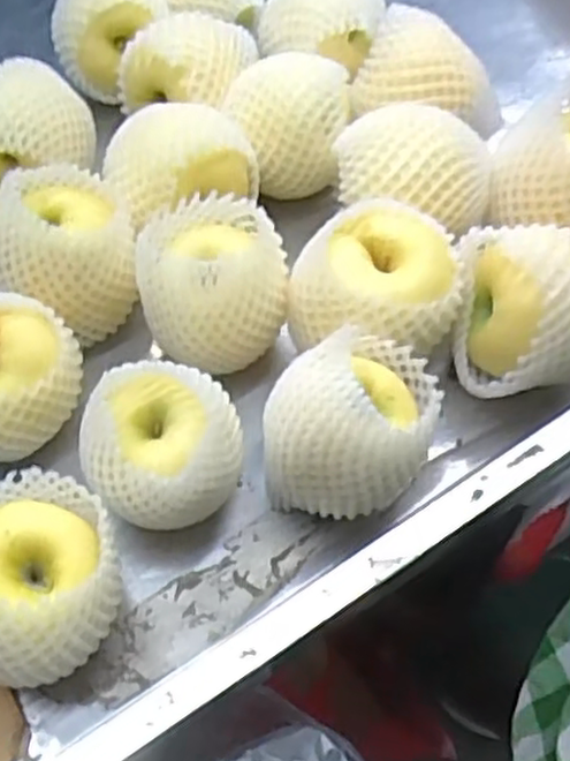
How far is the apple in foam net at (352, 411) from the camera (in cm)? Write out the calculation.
Endpoints: (351, 327), (351, 520)
Real size ≈ 10.5 cm
Size in pixels = 520 - 327 = 193 px
Focal length ≈ 800 px
Distance from the camera = focal length * real size / size in pixels = 800 * 10.5 / 193 = 43.5 cm
